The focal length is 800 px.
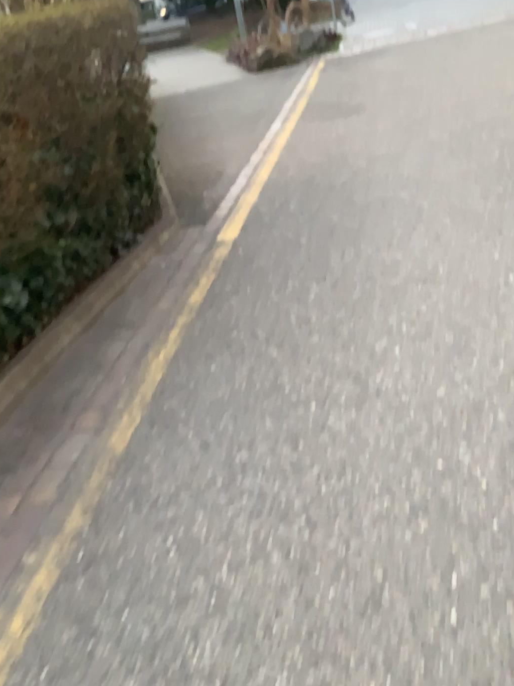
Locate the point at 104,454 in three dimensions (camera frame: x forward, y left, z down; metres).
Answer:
(2.93, 0.55, 0.40)

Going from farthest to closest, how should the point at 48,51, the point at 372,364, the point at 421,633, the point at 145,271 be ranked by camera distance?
the point at 145,271 → the point at 48,51 → the point at 372,364 → the point at 421,633

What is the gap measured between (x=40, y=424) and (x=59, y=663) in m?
1.36

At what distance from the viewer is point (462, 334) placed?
3.14 metres

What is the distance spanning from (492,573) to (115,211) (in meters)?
3.35

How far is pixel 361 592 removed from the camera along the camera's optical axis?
2.00m

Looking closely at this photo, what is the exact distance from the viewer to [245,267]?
4505mm

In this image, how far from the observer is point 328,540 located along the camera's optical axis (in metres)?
2.21

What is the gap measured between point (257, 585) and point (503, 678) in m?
0.66

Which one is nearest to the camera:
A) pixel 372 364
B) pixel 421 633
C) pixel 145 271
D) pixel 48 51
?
pixel 421 633

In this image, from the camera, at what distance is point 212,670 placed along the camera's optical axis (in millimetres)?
1882

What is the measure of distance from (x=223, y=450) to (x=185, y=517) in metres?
0.36

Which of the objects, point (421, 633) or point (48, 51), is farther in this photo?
point (48, 51)

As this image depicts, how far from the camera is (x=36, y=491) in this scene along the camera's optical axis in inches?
110

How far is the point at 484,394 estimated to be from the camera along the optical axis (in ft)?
8.86

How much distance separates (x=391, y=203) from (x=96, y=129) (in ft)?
6.01

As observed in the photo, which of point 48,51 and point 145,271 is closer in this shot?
point 48,51

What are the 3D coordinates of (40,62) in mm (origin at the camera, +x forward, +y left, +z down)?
(3685, 1009, -1308)

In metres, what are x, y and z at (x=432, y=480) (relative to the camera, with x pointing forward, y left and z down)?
(2.34, -0.51, 0.40)

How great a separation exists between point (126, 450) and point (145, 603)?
848 mm

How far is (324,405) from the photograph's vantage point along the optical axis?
114 inches

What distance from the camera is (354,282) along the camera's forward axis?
3925mm
